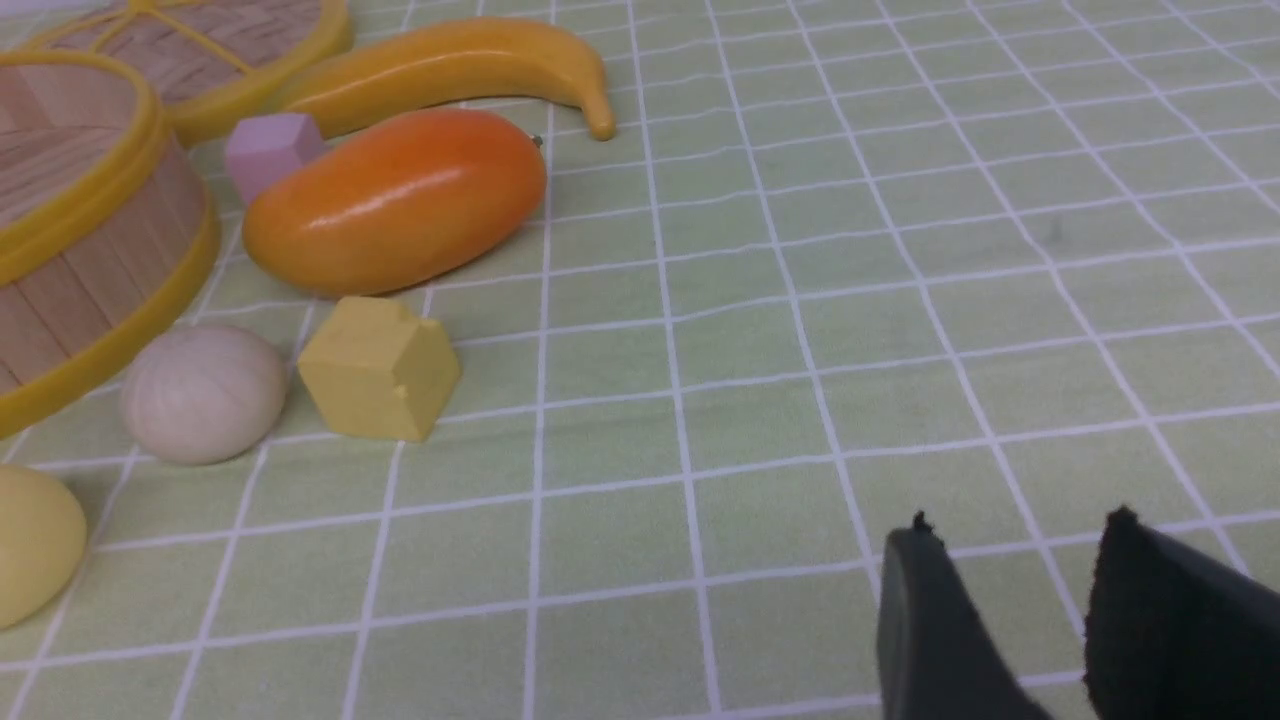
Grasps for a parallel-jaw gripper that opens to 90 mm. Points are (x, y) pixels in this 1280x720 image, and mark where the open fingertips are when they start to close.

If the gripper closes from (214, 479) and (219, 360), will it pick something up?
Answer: Yes

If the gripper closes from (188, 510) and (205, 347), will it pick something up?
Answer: Yes

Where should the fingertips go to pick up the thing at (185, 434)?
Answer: [[133, 503], [310, 337]]

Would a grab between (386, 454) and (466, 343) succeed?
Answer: Yes

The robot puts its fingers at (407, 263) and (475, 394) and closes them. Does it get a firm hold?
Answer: No

